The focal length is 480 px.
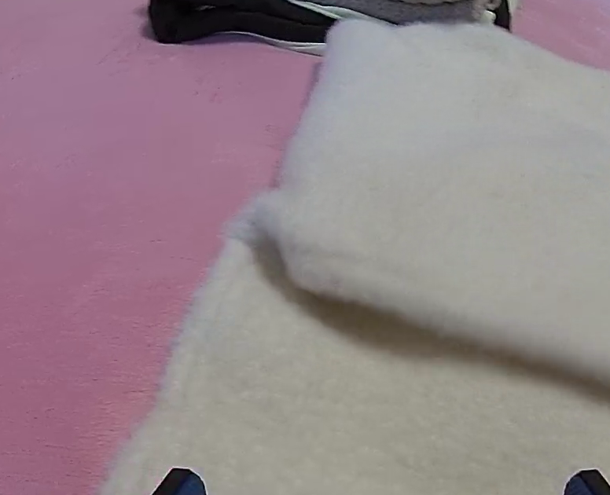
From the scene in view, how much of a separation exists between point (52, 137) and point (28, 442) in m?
0.174

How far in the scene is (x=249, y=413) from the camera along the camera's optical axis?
142mm

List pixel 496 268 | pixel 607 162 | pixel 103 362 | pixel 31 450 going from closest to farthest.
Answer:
pixel 31 450, pixel 103 362, pixel 496 268, pixel 607 162

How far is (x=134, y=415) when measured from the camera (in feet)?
0.473

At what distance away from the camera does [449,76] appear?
10.50 inches

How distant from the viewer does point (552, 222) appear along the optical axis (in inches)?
7.87

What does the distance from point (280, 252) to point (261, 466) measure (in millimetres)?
80

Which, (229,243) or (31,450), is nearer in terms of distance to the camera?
(31,450)

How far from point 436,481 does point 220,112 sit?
0.216 metres

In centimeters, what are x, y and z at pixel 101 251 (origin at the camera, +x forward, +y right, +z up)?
(19.1, -8.5, 0.2)

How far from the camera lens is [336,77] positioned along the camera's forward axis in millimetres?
243

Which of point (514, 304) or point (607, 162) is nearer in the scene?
point (514, 304)

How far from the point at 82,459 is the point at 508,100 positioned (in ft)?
0.918

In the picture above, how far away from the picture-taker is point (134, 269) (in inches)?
7.27

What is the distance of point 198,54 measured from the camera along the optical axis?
0.311 metres

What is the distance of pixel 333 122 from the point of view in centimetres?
22.5

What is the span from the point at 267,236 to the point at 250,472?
0.089 meters

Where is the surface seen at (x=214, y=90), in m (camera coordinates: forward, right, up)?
(0.278, -0.056, 0.095)

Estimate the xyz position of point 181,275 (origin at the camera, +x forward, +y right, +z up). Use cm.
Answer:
(18.3, -4.8, -0.9)

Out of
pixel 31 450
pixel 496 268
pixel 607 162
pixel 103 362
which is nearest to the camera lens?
pixel 31 450

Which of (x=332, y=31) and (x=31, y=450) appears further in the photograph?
(x=332, y=31)

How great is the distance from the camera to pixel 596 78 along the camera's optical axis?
30.1 centimetres
